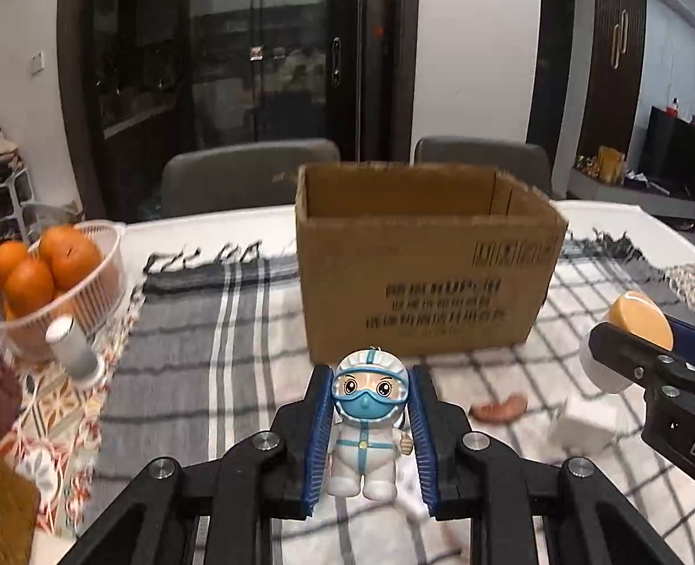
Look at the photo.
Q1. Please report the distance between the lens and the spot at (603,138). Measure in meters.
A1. Close to 2.19 m.

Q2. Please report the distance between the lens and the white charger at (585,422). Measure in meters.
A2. Close to 0.22 m.

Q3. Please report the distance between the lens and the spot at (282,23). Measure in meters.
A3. Close to 1.15 m.

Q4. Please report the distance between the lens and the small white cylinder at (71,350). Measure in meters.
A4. Close to 0.27 m.

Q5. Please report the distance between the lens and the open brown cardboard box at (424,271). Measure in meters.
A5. Close to 0.27 m.

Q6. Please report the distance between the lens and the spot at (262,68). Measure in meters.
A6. Close to 1.25 m.

